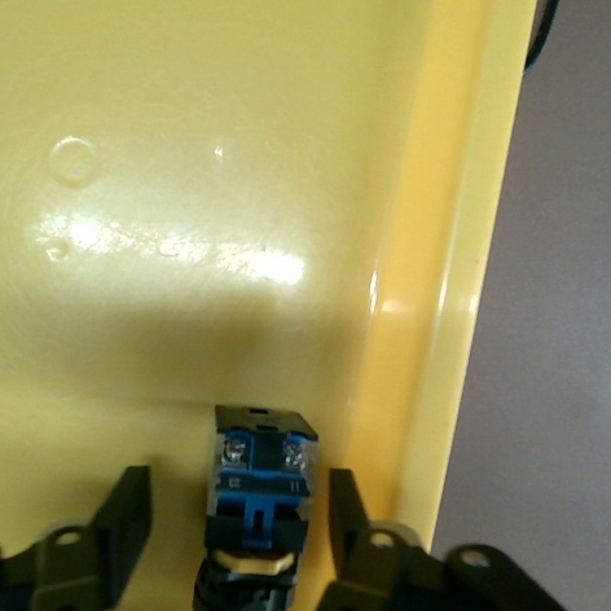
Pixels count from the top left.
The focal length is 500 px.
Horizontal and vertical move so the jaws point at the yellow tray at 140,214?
3.4 centimetres left and 9.2 centimetres up
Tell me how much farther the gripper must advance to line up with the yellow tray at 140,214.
1.4 centimetres
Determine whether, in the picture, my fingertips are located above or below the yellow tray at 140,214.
below
